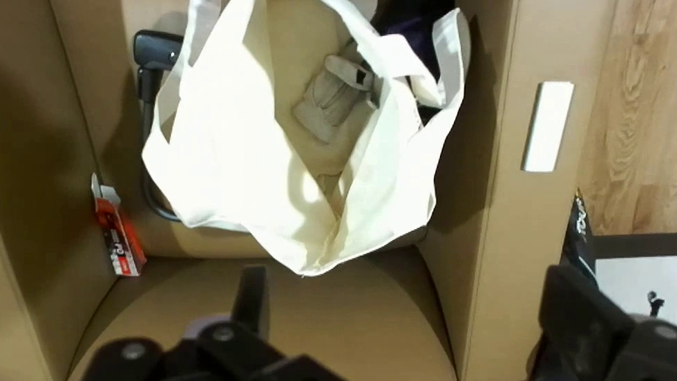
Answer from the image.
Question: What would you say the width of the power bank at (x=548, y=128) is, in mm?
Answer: around 38 mm

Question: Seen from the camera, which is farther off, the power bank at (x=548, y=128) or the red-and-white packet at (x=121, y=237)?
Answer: the red-and-white packet

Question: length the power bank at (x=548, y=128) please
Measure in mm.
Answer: around 94 mm

